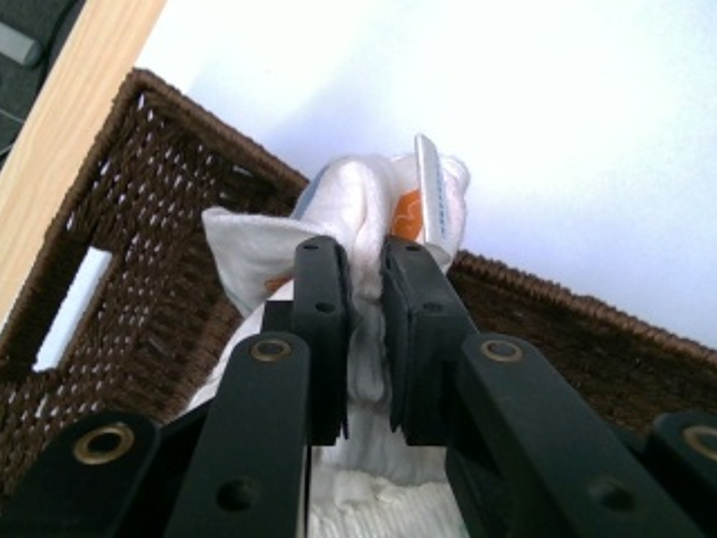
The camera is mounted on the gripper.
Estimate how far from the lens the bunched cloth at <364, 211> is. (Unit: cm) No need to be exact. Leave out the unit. 13
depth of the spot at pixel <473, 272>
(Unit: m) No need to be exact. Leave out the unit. 0.19
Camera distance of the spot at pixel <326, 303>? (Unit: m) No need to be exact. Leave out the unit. 0.09
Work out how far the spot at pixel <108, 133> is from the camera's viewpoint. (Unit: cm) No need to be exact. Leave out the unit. 23
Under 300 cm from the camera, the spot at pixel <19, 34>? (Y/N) Y
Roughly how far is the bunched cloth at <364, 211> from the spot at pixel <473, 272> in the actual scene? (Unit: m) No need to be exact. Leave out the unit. 0.07
